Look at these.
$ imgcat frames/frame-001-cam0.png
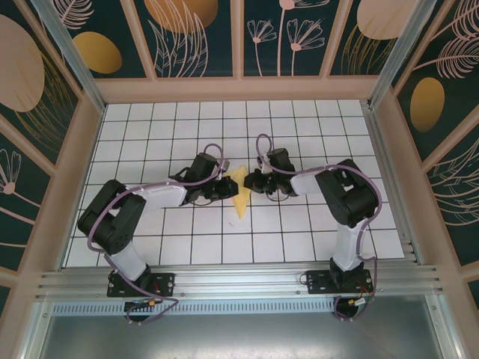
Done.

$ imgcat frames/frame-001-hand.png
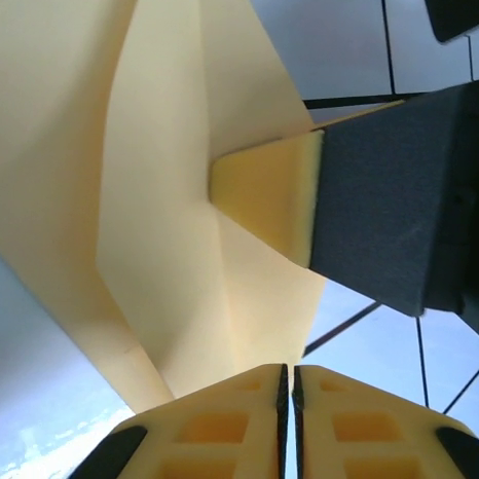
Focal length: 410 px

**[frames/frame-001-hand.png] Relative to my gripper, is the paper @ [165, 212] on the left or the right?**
Left.

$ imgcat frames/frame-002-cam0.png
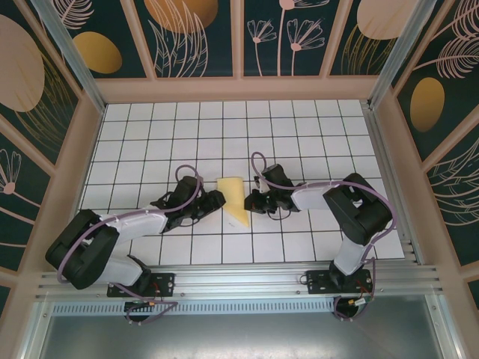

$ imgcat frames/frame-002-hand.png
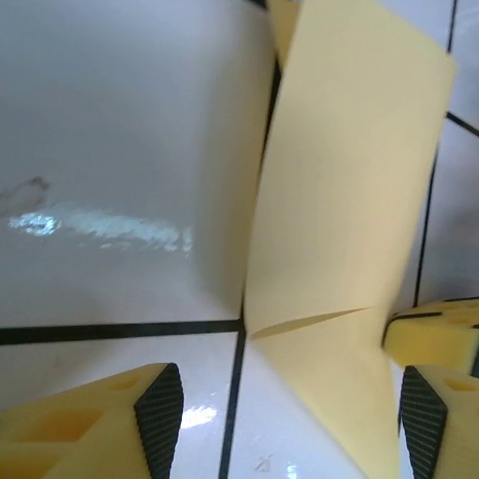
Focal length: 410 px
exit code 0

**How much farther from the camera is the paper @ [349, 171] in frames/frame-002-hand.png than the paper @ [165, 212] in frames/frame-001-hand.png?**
0.8 inches.

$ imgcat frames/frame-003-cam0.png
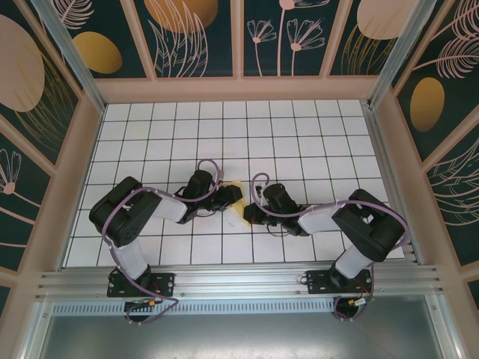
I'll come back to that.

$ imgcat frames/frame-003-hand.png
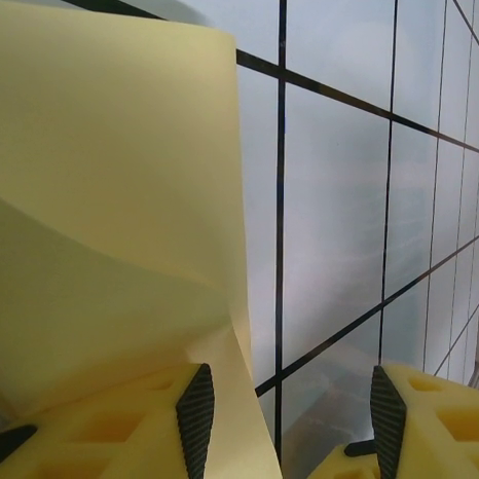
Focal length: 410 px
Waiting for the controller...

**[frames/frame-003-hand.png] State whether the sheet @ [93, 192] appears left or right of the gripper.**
Left.

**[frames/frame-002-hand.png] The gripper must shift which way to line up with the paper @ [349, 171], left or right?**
Right.

